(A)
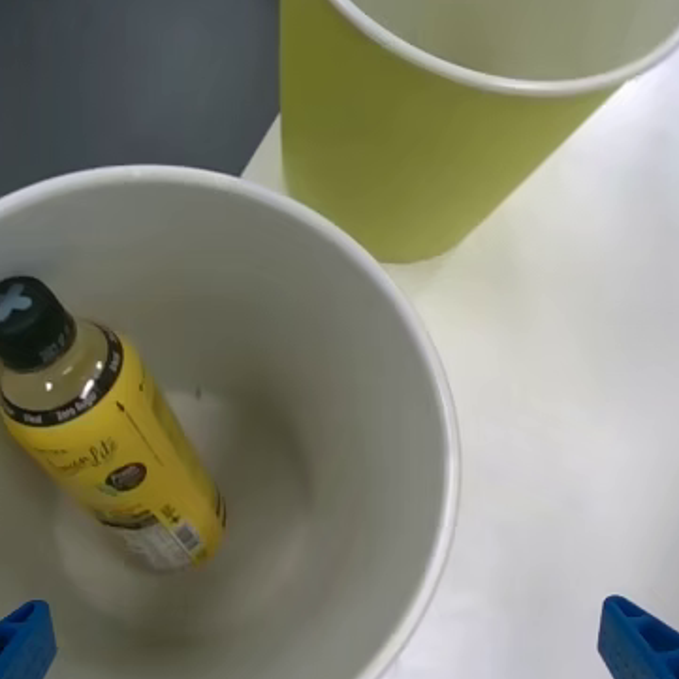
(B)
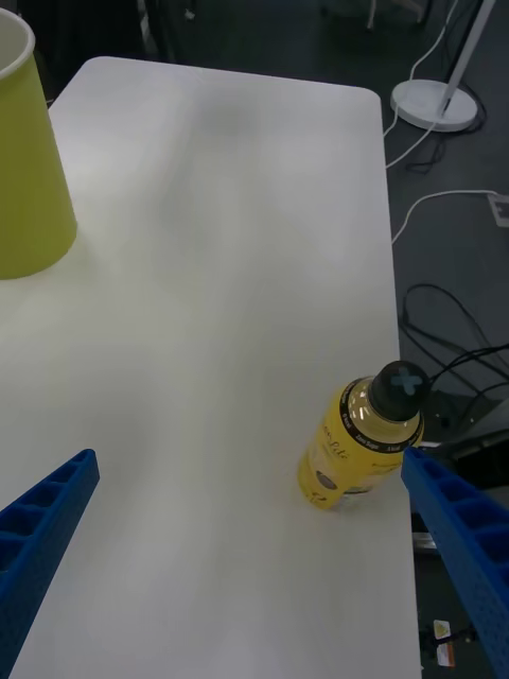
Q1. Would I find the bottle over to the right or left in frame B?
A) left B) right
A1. B

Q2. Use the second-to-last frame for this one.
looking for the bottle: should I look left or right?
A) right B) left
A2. B

